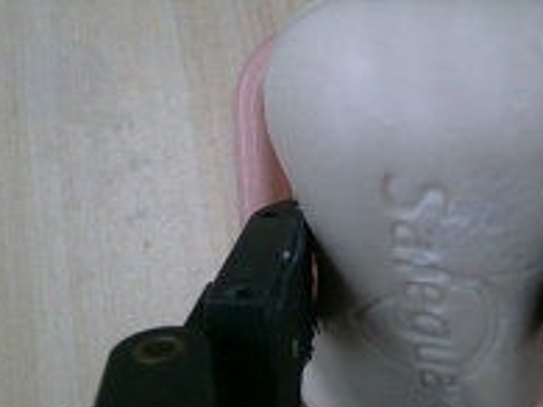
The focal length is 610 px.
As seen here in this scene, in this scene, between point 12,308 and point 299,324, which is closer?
point 299,324

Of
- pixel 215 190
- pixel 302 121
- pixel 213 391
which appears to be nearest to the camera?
pixel 213 391

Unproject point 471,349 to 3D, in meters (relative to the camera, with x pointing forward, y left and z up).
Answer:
(0.086, -0.029, -0.022)

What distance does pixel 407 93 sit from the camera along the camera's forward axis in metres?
0.076

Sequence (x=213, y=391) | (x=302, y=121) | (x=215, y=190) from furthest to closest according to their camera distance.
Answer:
1. (x=215, y=190)
2. (x=302, y=121)
3. (x=213, y=391)

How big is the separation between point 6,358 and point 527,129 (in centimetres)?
15.4

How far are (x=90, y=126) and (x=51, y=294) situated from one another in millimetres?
48

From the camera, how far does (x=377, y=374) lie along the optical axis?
0.091 meters

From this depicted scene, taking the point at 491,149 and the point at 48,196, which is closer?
the point at 491,149

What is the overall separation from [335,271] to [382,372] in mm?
17

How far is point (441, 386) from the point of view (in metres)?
0.088

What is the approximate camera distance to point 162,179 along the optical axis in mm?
176

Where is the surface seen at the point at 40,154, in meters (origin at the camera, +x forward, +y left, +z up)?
(0.186, 0.065, 0.014)

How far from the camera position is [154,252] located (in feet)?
0.568

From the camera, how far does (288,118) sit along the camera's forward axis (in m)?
0.086

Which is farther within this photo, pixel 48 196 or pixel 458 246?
pixel 48 196

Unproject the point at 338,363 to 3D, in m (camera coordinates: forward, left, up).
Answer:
(0.094, -0.011, -0.025)

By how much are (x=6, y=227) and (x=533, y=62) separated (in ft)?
0.508

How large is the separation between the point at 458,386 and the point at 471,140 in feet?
0.123

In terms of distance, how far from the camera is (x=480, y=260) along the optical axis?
0.265 ft

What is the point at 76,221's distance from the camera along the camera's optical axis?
0.180m

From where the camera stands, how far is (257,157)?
0.124 meters
